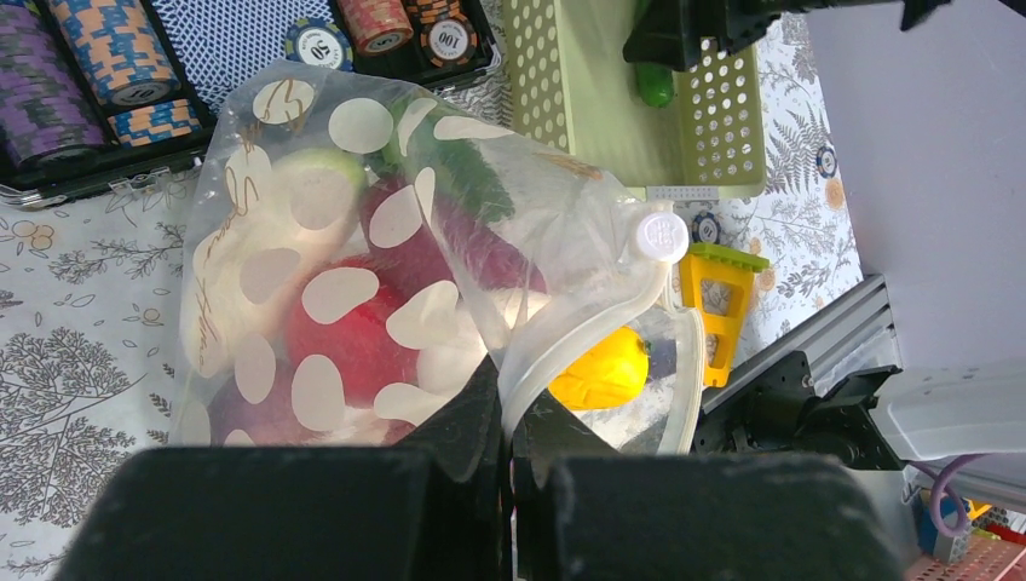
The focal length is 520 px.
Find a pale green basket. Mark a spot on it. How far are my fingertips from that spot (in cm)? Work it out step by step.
Where the fingertips would meet: at (507, 361), depth ~ 14.9 cm
Pale green basket: at (681, 151), depth ~ 49.9 cm
Ahead = object depth - fingertip depth = 49.9 - 14.9 = 35.0 cm
Right of the fingertips ~ 16.2 cm
Down from the fingertips ~ -15.7 cm
Distance = sqrt(ahead**2 + right**2 + down**2) = sqrt(35.0**2 + 16.2**2 + (-15.7)**2) = 41.6 cm
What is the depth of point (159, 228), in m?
0.302
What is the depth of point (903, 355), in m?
0.720
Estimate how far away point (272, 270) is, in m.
0.224
